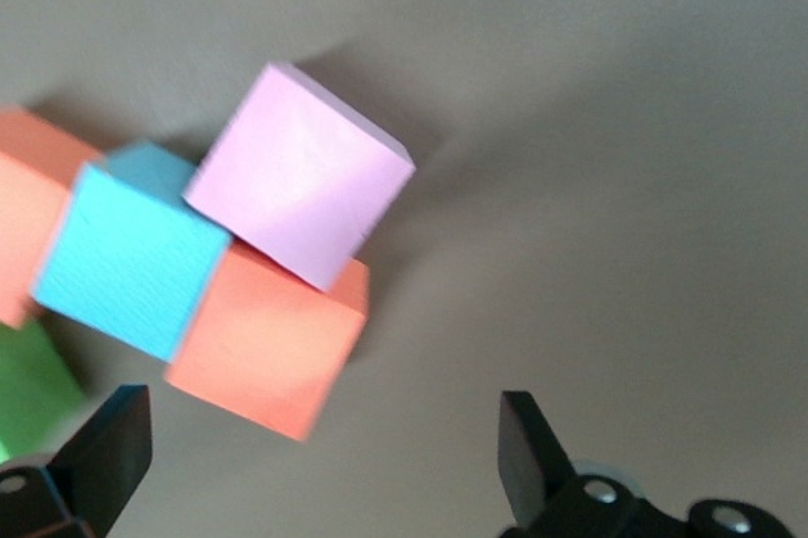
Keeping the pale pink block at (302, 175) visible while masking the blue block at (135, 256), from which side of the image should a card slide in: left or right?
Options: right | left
left
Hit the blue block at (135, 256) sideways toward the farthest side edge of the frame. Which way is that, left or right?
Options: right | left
right
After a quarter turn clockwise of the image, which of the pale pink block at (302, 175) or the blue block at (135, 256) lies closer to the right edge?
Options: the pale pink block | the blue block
the pale pink block
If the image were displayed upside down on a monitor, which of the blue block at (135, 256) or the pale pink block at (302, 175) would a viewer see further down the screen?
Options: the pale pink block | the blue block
the pale pink block
